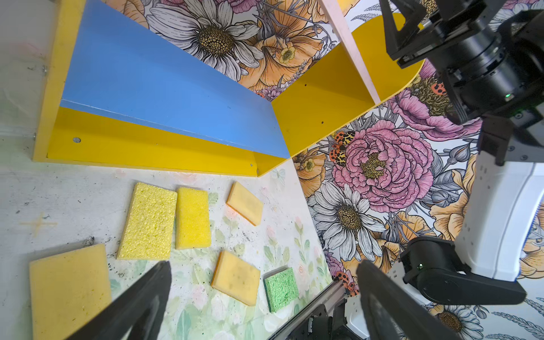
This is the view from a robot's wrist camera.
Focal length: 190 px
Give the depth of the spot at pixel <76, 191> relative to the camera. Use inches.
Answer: around 11.6 inches
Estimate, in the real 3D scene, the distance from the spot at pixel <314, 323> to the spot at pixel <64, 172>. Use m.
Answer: around 0.640 metres
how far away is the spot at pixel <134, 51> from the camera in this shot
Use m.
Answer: around 0.309 metres
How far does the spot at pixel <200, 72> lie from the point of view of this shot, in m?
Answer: around 0.419 metres
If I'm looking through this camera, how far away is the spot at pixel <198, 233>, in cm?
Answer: around 39.4 centimetres
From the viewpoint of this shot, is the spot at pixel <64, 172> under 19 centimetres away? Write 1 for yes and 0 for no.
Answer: 0
